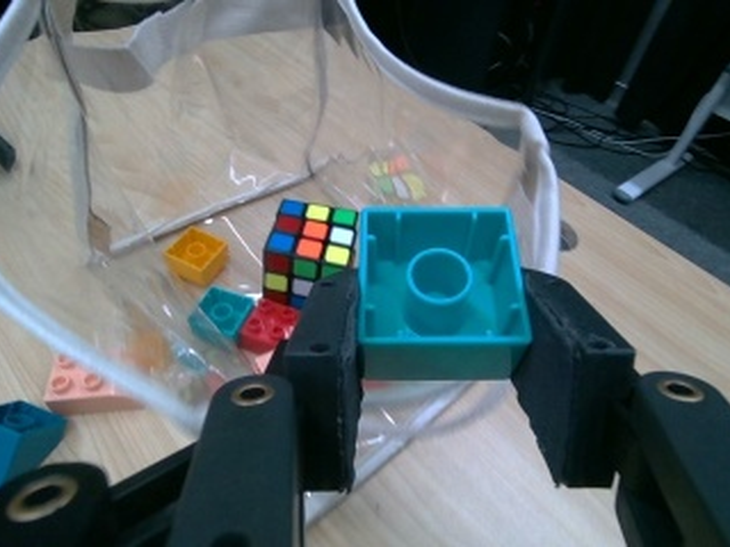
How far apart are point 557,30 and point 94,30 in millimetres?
1639

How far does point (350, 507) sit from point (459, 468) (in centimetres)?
6.9

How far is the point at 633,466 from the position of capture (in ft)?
0.216

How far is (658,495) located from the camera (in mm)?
62

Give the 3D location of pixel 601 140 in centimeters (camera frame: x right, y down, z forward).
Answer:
(90.9, -51.4, 184.9)

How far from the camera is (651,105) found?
189.3 cm

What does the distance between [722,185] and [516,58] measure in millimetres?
901

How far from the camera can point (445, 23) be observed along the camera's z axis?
1622mm

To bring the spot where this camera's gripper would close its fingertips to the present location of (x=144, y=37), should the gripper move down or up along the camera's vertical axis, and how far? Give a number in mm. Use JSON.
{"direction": "up", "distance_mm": 130}

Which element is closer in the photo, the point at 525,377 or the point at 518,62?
the point at 525,377

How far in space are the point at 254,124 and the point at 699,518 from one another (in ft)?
1.319

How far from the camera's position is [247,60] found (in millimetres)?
351

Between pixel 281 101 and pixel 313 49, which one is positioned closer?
pixel 313 49

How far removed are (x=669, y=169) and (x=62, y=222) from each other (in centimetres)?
191.4

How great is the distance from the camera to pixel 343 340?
0.251 ft

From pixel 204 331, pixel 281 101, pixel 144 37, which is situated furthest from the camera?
pixel 281 101

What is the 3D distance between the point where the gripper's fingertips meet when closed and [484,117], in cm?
11.2

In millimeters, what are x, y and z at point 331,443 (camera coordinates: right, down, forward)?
(-5, 25, 75)

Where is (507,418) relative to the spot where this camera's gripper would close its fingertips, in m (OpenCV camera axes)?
(0.078, 0.087, 0.209)

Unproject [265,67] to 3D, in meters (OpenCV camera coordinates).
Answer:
(-0.071, -0.148, 0.361)

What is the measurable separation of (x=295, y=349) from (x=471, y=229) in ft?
0.157

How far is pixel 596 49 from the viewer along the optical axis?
1.961 m

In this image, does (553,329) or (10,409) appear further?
(10,409)

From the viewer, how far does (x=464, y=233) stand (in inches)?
4.12

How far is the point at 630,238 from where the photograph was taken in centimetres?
46.5

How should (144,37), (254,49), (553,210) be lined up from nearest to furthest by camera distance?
(553,210) → (144,37) → (254,49)

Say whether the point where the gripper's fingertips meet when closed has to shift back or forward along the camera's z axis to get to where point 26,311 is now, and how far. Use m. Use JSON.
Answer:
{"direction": "forward", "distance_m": 0.029}
